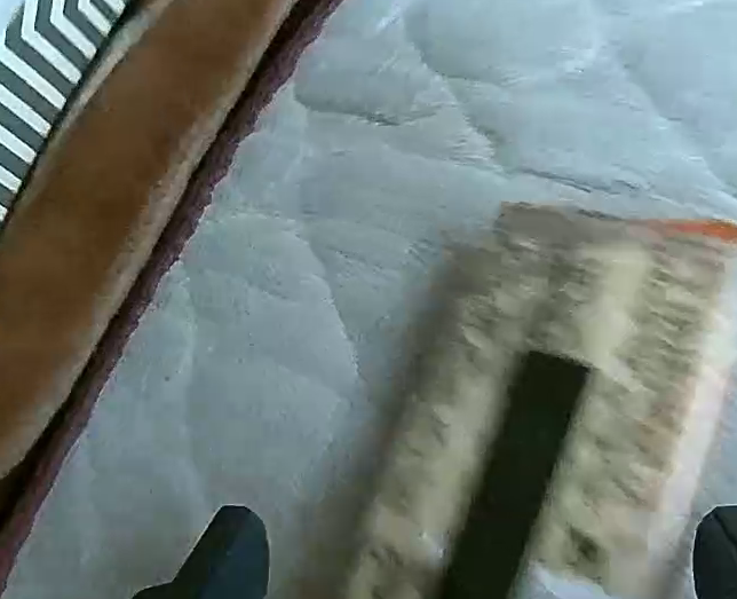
[request] Which lies at the greater depth: pixel (504, 242) or pixel (211, 191)?
[reply] pixel (211, 191)
[request] Can you tell how far pixel (373, 450) is from the camera? Answer in cm.
[reply] approx. 16.2 cm
[request] Quick check: how far is pixel (330, 349) from pixel (504, 242)? Answer in cm.
[reply] approx. 5.2 cm
[request] In this image, is pixel (189, 450) over 34 cm away from the camera? Return a boolean.
[reply] false
